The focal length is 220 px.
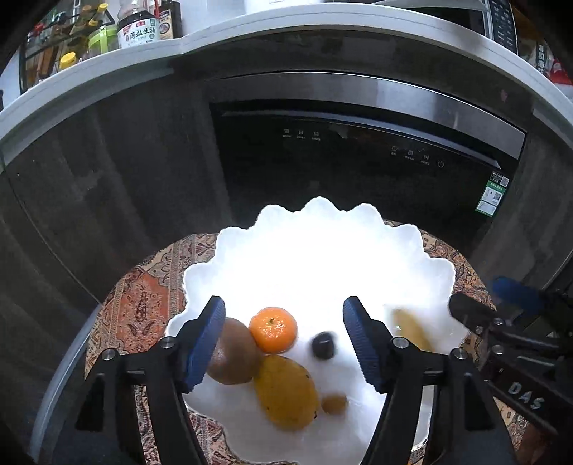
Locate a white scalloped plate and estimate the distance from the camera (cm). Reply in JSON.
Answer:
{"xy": [315, 250], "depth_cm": 26.7}

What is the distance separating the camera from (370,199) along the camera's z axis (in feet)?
1.264

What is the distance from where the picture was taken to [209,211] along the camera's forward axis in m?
0.560

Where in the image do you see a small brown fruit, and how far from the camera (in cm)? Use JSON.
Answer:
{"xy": [333, 403], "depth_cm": 15.8}

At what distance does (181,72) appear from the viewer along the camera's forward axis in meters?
0.314

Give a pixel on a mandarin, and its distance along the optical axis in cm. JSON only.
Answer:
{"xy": [273, 328], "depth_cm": 18.8}

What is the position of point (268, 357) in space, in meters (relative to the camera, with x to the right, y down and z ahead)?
(-0.014, 0.105, 0.183)

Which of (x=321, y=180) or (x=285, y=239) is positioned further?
(x=321, y=180)

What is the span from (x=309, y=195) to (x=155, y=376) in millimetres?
424

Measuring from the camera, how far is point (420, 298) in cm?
20.3

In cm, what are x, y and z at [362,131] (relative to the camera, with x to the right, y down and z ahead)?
(12.6, -17.7, 30.3)

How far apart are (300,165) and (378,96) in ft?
0.649

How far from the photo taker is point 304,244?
0.878 feet

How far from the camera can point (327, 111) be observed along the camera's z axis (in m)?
0.309

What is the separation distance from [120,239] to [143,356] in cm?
36.9

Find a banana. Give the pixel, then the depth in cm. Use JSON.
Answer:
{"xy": [411, 328], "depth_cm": 17.2}

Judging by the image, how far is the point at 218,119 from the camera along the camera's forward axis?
1.289ft

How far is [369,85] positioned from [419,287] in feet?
0.929

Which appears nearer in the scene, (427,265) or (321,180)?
(427,265)

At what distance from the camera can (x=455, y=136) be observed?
9.11 inches

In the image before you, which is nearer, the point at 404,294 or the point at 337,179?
the point at 404,294

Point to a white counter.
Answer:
(107, 74)

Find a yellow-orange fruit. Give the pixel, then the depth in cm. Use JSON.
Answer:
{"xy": [286, 391], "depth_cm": 14.8}
